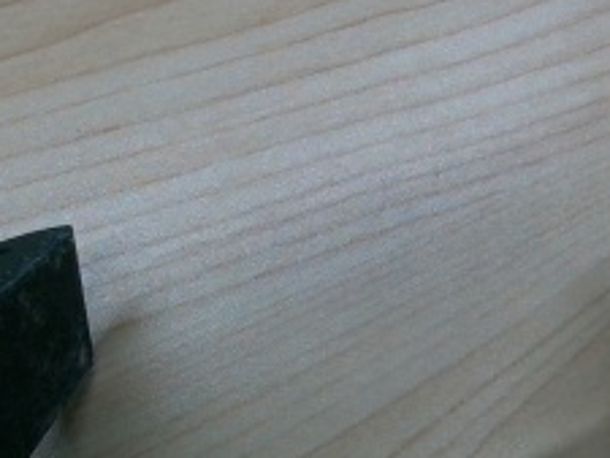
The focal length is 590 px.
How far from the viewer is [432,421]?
9.0cm

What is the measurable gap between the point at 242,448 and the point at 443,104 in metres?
0.07

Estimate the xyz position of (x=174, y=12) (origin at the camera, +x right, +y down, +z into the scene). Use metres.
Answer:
(-0.028, -0.047, 0.129)

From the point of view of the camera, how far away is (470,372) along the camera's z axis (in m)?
0.09

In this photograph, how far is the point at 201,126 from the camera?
11.5 cm

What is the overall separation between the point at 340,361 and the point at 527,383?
0.03 meters

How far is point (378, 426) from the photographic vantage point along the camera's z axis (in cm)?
9.0

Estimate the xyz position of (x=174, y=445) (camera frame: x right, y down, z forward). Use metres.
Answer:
(-0.020, 0.033, 0.090)

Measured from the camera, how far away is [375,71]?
0.12m

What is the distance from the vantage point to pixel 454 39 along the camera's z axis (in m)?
0.12

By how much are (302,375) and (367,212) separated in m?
0.03

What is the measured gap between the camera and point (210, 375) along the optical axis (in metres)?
0.09

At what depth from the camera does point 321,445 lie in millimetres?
89

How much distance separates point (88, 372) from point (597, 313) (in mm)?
85

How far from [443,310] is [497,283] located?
0.01 metres

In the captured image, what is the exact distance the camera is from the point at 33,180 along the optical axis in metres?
0.11

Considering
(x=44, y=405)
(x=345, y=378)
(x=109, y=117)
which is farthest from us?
(x=109, y=117)

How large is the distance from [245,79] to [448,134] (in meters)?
0.04

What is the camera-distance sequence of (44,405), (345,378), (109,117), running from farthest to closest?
1. (109,117)
2. (345,378)
3. (44,405)

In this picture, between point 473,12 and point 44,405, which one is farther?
point 473,12

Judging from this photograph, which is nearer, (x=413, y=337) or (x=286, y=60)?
(x=413, y=337)

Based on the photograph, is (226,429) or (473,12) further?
(473,12)

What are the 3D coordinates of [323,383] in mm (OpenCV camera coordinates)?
(3, 25, 93)
